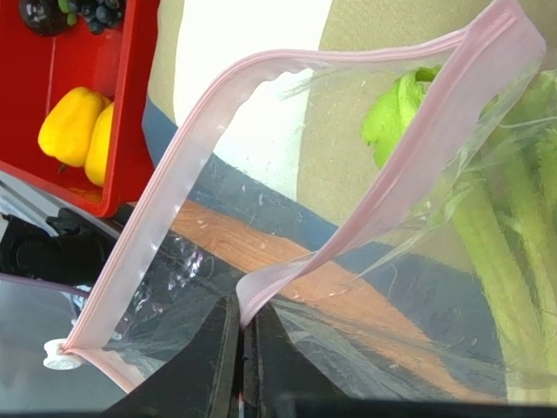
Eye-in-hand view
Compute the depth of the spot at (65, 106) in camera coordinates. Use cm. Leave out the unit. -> 62.4
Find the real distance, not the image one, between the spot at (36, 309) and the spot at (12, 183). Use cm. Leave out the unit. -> 19.8
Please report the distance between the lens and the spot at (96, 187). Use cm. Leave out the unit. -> 63.3
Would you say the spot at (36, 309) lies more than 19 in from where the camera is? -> Yes
